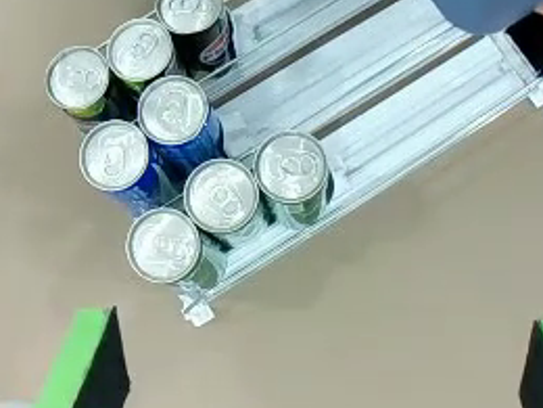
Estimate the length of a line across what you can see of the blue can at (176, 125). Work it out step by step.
Real size ≈ 4.9 cm
Endpoints: (152, 141), (210, 104)
Size in the image = √((210 − 152)² + (141 − 104)²) = 69 px
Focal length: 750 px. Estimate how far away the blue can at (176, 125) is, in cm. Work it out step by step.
Depth = focal length × real size ÷ size in the image = 750 × 4.9 ÷ 69 = 53.3 cm
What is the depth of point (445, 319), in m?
0.62
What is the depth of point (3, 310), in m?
0.64
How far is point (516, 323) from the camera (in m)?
0.62
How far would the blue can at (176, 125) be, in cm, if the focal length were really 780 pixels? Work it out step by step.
Depth = focal length × real size ÷ size in the image = 780 × 4.9 ÷ 69 = 55.4 cm
